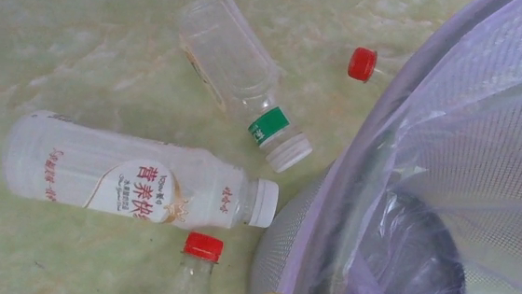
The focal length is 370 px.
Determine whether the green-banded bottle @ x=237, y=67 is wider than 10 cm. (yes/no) no
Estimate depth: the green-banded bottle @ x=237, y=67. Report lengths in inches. The depth is 12.4 in.
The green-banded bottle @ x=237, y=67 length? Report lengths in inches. I make the green-banded bottle @ x=237, y=67 about 6.5 in.
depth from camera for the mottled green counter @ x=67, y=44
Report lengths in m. Approximately 0.335 m.
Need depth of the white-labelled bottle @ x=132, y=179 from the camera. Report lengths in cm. I'd estimate 27.3 cm.
